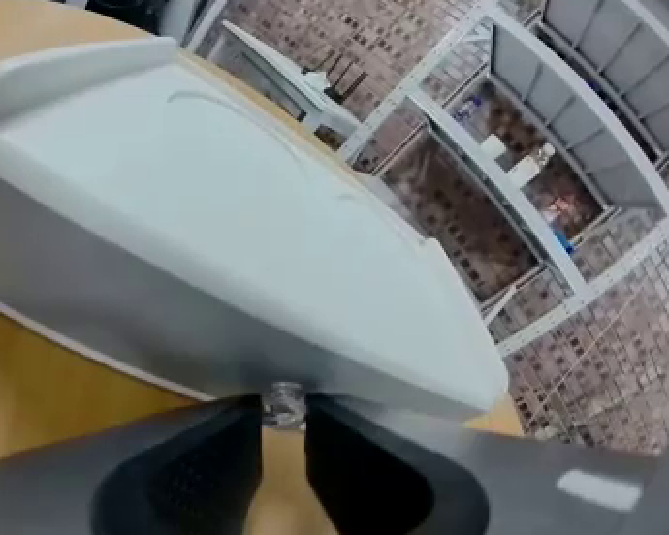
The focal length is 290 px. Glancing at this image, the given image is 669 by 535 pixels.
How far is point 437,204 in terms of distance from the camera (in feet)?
5.014

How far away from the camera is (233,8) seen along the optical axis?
1.737 m

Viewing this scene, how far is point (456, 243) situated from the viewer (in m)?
1.521

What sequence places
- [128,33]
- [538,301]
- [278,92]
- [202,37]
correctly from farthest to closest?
1. [202,37]
2. [538,301]
3. [278,92]
4. [128,33]

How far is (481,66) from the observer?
48.92 inches

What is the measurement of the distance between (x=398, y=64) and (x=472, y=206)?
0.853 m

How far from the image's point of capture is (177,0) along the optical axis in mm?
670

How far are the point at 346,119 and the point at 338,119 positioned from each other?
0.068 meters

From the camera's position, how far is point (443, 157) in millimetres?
1475

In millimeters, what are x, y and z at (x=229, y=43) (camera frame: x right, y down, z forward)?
(-436, -1031, 1070)

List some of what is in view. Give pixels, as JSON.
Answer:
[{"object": "small shiny stud", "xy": [284, 404]}]

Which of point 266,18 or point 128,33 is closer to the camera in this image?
point 128,33

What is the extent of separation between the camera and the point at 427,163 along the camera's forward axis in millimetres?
1511

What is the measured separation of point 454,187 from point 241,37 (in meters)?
1.243

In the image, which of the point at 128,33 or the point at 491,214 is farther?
the point at 491,214

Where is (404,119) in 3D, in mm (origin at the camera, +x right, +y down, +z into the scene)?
(395, -785, 1482)

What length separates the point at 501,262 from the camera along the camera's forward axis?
1436 mm

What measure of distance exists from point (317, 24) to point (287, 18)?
0.845ft
